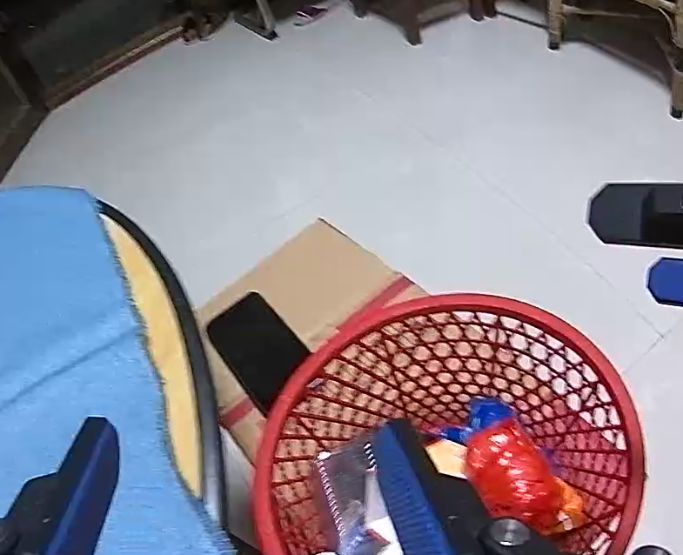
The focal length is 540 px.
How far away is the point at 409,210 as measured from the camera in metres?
1.289

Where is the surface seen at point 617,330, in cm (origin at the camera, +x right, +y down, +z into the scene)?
(54.7, 9.8, 94.8)

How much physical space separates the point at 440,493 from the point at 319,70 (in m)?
1.914

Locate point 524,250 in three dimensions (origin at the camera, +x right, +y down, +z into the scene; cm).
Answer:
(40.5, -6.1, 113.1)

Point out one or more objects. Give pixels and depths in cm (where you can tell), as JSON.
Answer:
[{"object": "red plastic bag", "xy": [506, 470], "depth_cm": 32.9}, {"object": "cardboard box", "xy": [315, 270], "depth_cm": 62.0}, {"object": "red mesh basket", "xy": [532, 326]}]

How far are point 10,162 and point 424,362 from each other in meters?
2.317

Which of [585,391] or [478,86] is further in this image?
[478,86]

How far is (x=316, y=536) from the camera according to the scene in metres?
0.338

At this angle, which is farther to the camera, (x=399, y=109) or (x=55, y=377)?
(x=399, y=109)

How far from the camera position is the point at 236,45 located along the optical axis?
218.3 cm

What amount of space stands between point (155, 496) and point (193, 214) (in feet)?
4.173

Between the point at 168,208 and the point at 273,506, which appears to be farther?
the point at 168,208

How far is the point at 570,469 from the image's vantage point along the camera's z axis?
364 millimetres

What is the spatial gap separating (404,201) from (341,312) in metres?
0.787

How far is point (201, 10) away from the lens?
2411 millimetres

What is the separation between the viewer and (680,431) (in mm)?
788

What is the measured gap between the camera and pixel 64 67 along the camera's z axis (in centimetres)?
243.0

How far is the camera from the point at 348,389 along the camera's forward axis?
40.7 centimetres
